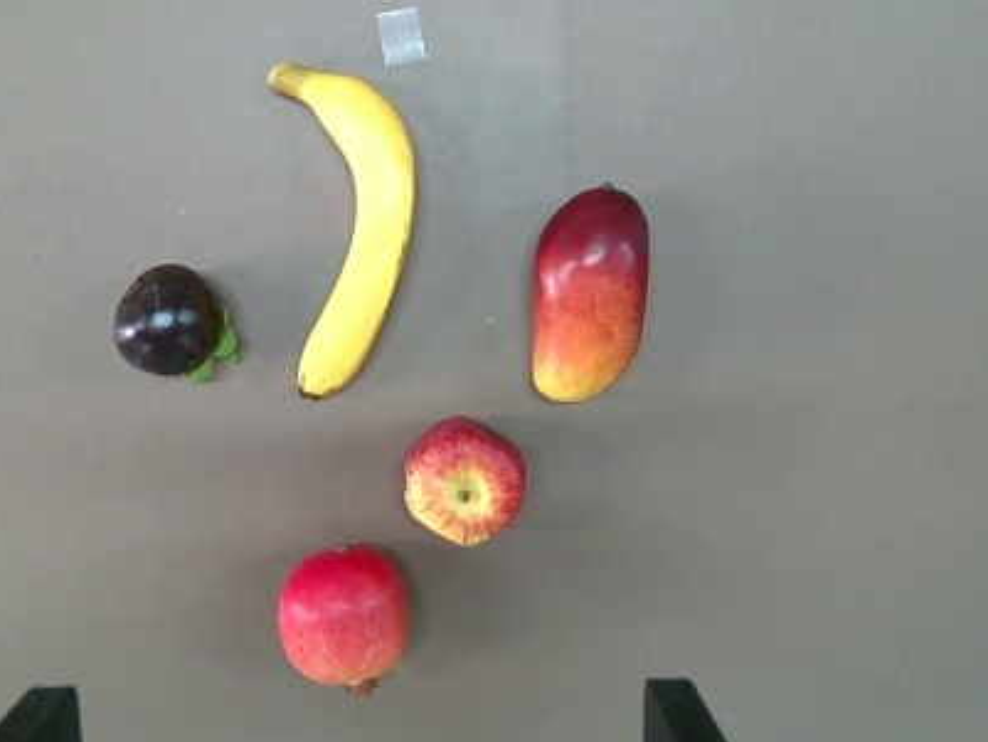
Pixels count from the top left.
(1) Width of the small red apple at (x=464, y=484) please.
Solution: ~6.7 cm
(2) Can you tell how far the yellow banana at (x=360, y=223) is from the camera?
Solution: ~53.4 cm
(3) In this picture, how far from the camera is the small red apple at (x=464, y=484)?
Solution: ~52.3 cm
